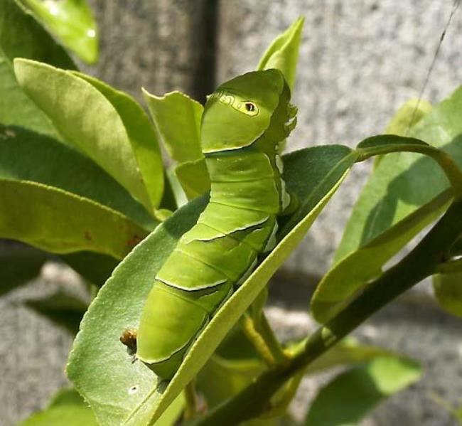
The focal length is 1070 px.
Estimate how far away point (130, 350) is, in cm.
12.9
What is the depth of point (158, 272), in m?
0.130
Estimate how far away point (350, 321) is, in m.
0.140
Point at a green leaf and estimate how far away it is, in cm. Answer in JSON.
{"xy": [85, 121], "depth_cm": 14.0}
